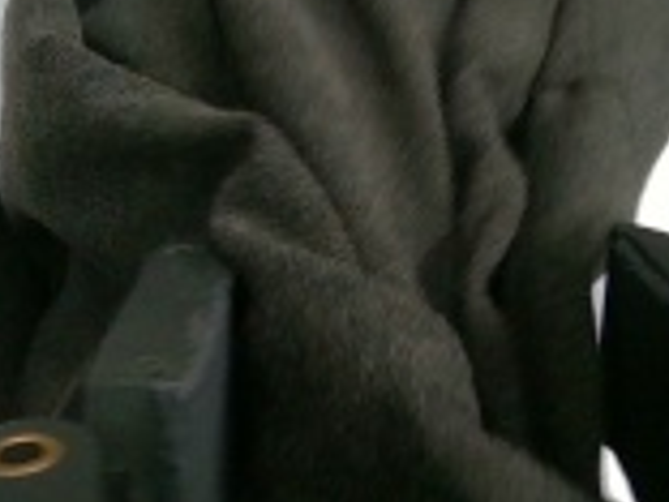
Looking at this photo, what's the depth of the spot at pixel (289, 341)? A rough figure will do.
The range from the camera to the spot at pixel (289, 341) is 91 mm.
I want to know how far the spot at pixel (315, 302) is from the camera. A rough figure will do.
The spot at pixel (315, 302) lies at roughly 91 mm from the camera.
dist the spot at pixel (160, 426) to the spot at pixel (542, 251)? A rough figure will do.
From the spot at pixel (160, 426) to the spot at pixel (542, 251) it is 51 mm.
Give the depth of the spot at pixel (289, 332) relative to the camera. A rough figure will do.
The camera depth at the spot at pixel (289, 332) is 91 mm.
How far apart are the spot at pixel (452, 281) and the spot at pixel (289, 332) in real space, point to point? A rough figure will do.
The segment joining the spot at pixel (452, 281) and the spot at pixel (289, 332) has a length of 21 mm.
